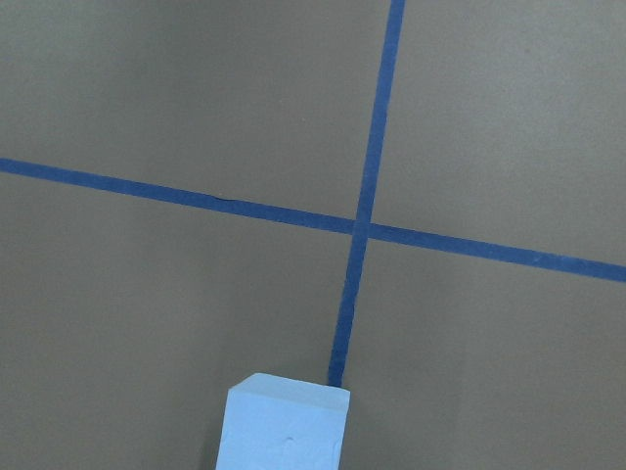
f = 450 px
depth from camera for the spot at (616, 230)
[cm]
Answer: Approximately 27.0 cm
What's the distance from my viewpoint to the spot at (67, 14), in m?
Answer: Approximately 0.338 m
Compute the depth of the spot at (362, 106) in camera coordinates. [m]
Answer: Approximately 0.300 m
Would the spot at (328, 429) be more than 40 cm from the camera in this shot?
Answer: No
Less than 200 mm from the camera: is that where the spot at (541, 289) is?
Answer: No
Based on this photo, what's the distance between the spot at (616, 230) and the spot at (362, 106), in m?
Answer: Approximately 0.174 m
